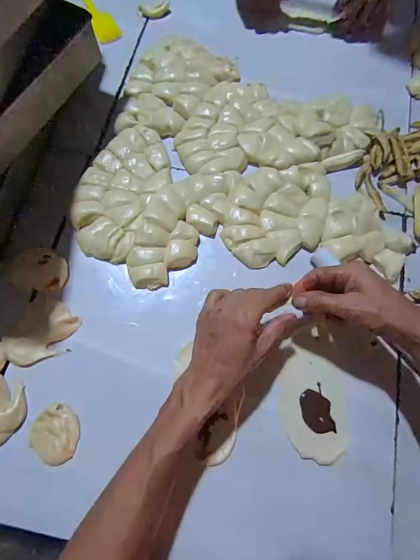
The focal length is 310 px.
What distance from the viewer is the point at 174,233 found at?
0.433 metres

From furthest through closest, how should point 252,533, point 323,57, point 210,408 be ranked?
1. point 323,57
2. point 252,533
3. point 210,408

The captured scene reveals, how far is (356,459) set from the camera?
0.389m

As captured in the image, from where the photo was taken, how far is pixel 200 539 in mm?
355

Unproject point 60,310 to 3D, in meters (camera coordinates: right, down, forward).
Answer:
(-0.199, 0.040, 0.408)

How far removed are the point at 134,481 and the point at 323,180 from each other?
45.2cm

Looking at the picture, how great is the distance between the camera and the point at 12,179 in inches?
15.76

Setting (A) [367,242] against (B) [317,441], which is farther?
(A) [367,242]

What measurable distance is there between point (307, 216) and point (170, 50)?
0.393 m

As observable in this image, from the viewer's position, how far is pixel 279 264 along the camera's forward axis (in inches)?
17.51

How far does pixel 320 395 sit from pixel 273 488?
129 millimetres

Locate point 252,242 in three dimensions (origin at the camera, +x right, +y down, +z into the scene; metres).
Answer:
(0.062, -0.055, 0.439)

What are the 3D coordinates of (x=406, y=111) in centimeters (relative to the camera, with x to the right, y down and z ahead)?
(34.1, -29.2, 52.4)

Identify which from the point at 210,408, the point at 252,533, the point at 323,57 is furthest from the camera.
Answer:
the point at 323,57

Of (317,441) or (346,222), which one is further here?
(346,222)

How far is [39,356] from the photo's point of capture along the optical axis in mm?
390

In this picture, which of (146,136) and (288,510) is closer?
(288,510)

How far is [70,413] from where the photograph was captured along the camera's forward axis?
377 mm

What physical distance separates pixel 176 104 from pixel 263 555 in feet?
2.117

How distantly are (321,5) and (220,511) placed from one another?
0.831 m

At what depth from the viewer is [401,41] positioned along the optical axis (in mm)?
577

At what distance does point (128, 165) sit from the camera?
0.463 meters

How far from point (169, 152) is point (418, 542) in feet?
1.996
